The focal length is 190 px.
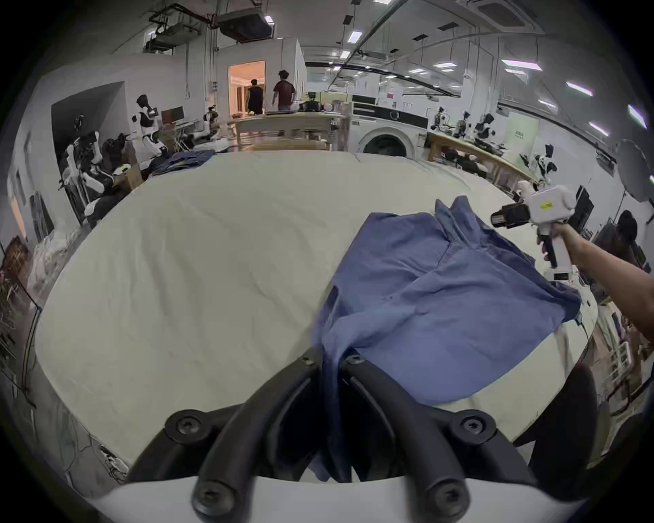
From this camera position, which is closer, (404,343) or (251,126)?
(404,343)

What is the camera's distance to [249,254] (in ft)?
0.955

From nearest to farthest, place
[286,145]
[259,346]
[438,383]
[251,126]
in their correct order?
[438,383]
[259,346]
[251,126]
[286,145]

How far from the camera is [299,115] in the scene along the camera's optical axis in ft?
3.497

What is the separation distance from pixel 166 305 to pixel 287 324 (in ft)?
0.589

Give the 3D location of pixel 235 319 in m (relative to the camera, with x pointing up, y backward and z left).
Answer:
(-0.070, -0.211, 0.111)

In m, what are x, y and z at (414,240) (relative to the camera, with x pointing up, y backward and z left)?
(0.038, -0.322, -0.154)

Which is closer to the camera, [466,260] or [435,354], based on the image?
[435,354]

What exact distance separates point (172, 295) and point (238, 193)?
316 mm

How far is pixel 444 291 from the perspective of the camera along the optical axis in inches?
8.33

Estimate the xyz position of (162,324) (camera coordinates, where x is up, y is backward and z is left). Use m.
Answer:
(-0.082, -0.186, 0.217)

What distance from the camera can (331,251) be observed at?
31.2 centimetres

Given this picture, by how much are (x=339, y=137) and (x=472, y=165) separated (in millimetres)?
3491

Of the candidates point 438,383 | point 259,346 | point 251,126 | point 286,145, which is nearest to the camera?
point 438,383

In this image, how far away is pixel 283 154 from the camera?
0.774 m

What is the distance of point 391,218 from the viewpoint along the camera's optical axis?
353 millimetres

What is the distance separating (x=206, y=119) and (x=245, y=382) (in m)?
3.763

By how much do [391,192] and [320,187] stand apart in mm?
204

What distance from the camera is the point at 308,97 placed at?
6.340 feet

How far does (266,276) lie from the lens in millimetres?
262

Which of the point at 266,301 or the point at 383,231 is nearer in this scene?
the point at 266,301

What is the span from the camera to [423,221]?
0.348 metres

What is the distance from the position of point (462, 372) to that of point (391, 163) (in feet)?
2.739
